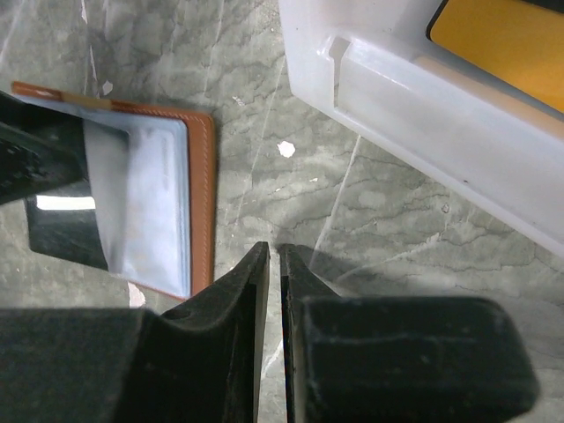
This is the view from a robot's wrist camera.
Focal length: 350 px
Query: What distance is the white tray at (397, 98) from the camera at?
Result: 76 mm
Query: Where along the depth axis is the orange credit card at (502, 45), counting from the camera?
Result: 93 mm
Query: How far do I shift left or right to line up with the white tray at (397, 98)?
Result: Right by 27 mm
Query: quick check: the orange credit card at (502, 45) left or right of the tool tip
Result: Right
